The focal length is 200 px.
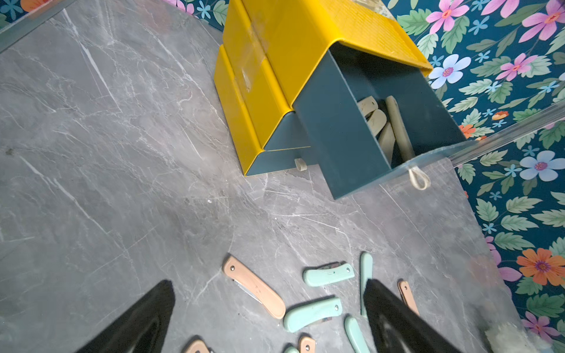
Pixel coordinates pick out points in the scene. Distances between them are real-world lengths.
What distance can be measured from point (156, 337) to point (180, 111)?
316 mm

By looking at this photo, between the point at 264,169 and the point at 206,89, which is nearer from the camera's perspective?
the point at 264,169

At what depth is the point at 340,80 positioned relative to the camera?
153mm

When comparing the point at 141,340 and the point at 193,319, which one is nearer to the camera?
the point at 141,340

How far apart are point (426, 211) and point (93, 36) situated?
0.786m

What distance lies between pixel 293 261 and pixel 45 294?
0.271 metres

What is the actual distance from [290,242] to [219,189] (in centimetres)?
13.4

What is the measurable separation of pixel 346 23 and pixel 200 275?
0.961 feet

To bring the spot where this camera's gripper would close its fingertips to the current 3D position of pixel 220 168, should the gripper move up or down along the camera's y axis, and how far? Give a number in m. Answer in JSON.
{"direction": "up", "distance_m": 0.065}

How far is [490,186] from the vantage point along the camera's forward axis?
26.80 inches

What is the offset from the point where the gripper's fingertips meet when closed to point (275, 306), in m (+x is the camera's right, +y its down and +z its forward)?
(0.003, 0.108, 0.164)

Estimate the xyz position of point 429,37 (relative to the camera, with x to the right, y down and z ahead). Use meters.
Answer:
(0.381, -0.320, 0.479)

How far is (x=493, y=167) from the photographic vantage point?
68.7cm

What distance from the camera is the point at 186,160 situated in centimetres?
29.8

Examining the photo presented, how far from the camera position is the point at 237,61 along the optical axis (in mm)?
283

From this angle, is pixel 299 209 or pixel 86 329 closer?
pixel 86 329

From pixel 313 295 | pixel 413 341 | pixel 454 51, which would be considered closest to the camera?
pixel 413 341

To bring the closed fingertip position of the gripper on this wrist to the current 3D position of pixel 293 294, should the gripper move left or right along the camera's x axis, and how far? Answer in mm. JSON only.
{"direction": "right", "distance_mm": 29}

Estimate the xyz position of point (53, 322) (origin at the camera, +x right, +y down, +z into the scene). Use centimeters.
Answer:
(-19.8, 12.3, 17.7)

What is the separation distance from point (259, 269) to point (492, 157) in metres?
0.919

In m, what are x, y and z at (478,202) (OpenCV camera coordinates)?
(0.732, 0.083, 0.699)

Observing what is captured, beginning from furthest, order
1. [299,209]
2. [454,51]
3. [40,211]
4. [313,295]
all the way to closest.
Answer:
[454,51], [299,209], [313,295], [40,211]

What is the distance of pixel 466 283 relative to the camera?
46.2cm

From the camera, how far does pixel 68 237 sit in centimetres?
20.6

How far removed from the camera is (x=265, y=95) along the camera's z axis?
0.234 m

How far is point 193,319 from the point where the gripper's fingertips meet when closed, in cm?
18.1

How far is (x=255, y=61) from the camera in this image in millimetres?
242
